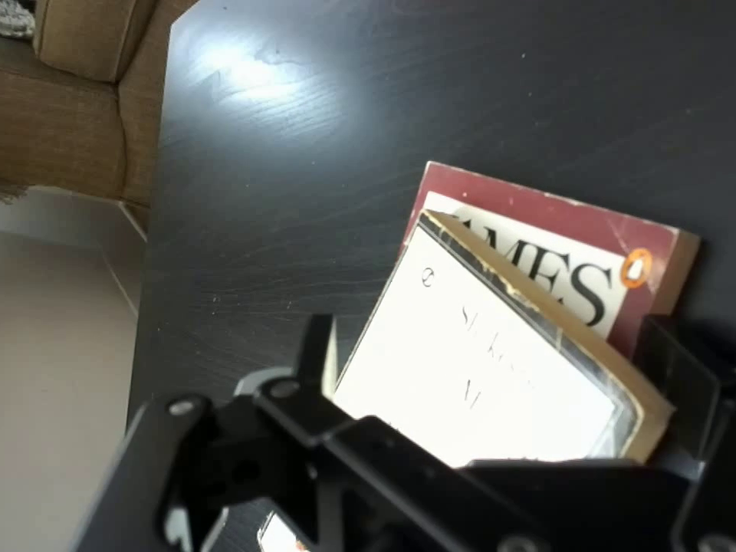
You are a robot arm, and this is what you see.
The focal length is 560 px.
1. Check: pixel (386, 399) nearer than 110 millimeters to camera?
No.
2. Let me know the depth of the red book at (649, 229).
157 millimeters.
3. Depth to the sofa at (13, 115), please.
996 millimeters.
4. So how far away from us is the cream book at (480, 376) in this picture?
176 millimeters.
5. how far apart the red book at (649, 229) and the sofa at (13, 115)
1125 millimeters.
